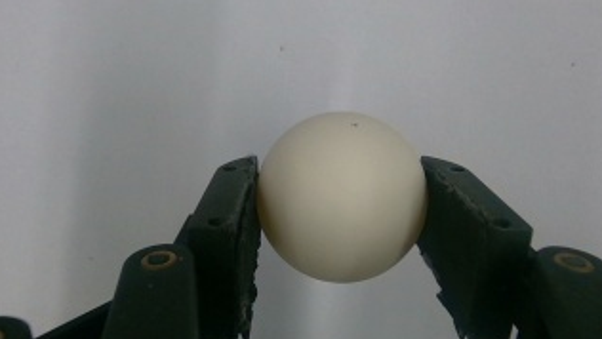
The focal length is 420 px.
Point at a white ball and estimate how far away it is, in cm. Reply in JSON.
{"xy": [340, 178], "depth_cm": 7.8}
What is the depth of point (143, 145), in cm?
19.6
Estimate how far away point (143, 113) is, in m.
0.196
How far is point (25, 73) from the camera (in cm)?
20.1
